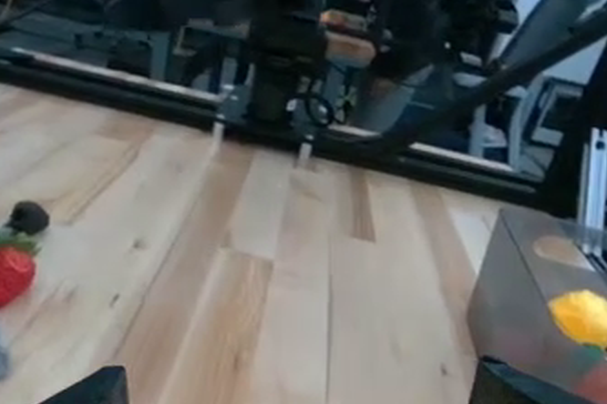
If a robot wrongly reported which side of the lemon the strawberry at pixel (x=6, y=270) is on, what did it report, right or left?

right

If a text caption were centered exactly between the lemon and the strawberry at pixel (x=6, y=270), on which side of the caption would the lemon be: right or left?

right

